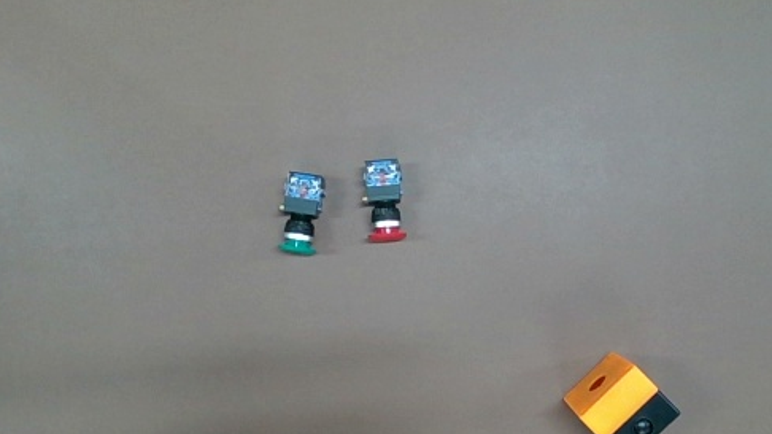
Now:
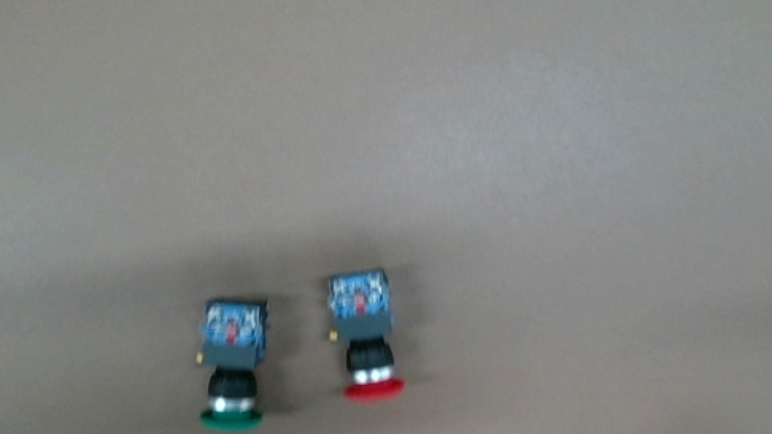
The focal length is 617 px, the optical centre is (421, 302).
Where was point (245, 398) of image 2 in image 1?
[307, 236]
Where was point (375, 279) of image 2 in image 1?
[393, 164]
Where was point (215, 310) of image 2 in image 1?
[294, 177]
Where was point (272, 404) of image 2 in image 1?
[322, 246]
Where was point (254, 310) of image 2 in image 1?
[318, 179]
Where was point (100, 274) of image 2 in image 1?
[224, 154]
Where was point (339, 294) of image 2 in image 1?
[370, 172]
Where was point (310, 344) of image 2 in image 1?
[349, 208]
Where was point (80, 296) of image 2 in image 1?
[209, 168]
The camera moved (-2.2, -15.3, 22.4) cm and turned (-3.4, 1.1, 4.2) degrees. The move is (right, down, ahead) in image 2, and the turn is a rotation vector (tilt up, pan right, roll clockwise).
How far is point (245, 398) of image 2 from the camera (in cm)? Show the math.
Match in image 1: (307, 236)
Lens distortion: small
Without the rotation = (307, 236) rotated by (3.4, -1.1, -4.2) degrees = (288, 207)
Shift in y = 207 - 398 = -191 px
Pixels from centre = 207 - 302 = -95 px
Depth = (focal length * move down - pixels from centre * move ahead) / shift = (617 * (-15.3) - (-95) * 22.4) / (-191) = (-9440.1 - (-2128)) / (-191) = -7312.1 / (-191) = 38.3 cm
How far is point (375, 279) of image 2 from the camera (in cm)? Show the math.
Match in image 1: (393, 164)
Lens distortion: small
Without the rotation = (393, 164) rotated by (3.4, -1.1, -4.2) degrees = (369, 128)
Shift in y = 128 - 279 = -151 px
Pixels from centre = 128 - 302 = -174 px
Depth = (focal length * move down - pixels from centre * move ahead) / shift = (617 * (-15.3) - (-174) * 22.4) / (-151) = (-9440.1 - (-3897.6)) / (-151) = -5542.5 / (-151) = 36.7 cm
